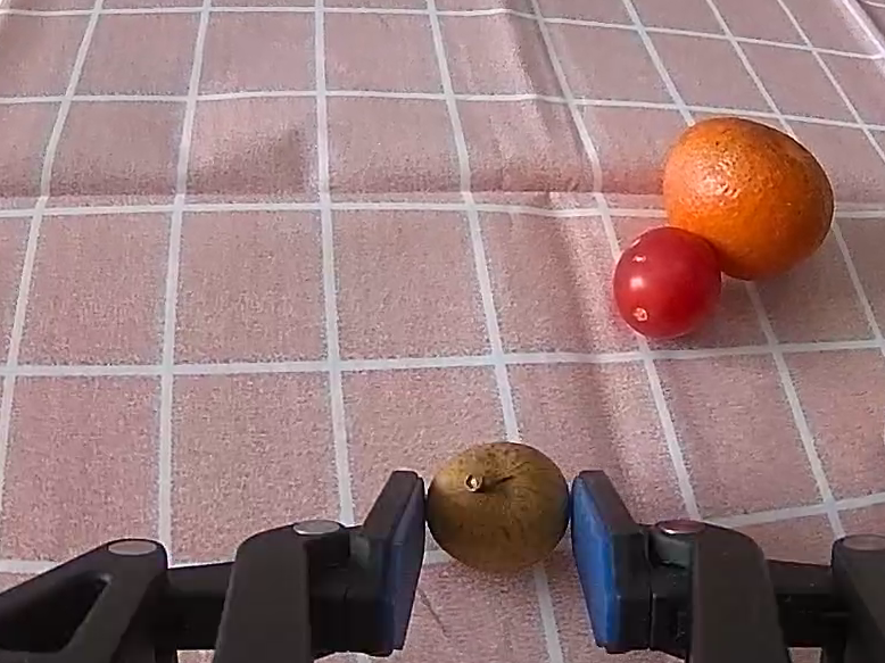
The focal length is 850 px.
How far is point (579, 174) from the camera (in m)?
0.24
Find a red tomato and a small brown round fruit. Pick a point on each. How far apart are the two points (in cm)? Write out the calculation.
Red tomato: pixel (670, 278), depth: about 20.2 cm
Small brown round fruit: pixel (493, 498), depth: about 14.6 cm
Offset across the image: about 5.8 cm
Depth offset = 20.2 - 14.6 = 5.6 cm
Straight-line distance = sqrt(offset across the image^2 + depth offset^2) = sqrt(5.8^2 + 5.6^2) = 8.1 cm
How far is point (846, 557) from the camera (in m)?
0.09
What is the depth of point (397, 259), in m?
0.21
